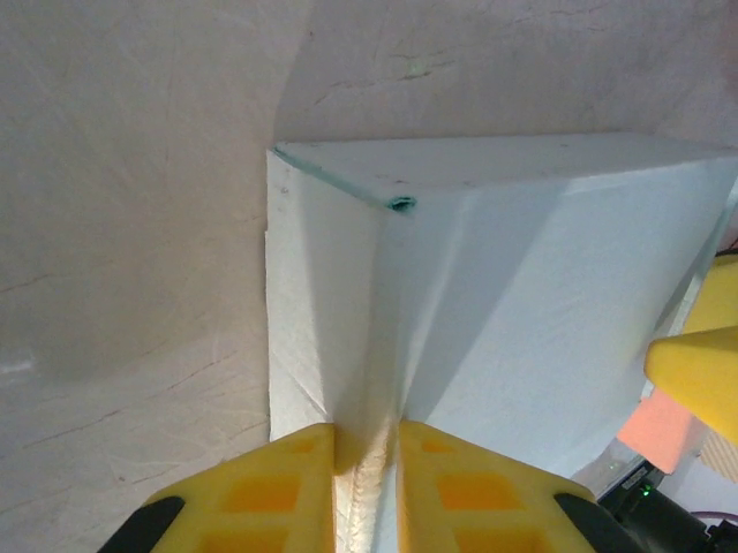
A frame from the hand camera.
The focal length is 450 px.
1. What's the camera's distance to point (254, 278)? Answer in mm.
Point (254, 278) lies at roughly 104 millimeters from the camera.
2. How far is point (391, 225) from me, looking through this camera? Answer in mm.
Relative to the camera, point (391, 225) sits at a depth of 67 millimeters.
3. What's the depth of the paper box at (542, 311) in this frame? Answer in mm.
In camera coordinates, the paper box at (542, 311) has a depth of 107 millimeters.
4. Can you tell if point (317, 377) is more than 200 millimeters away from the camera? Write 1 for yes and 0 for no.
0
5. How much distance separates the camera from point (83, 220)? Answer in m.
The camera is separated from point (83, 220) by 0.079 meters.
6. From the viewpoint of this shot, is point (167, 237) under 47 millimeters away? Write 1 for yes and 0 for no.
0
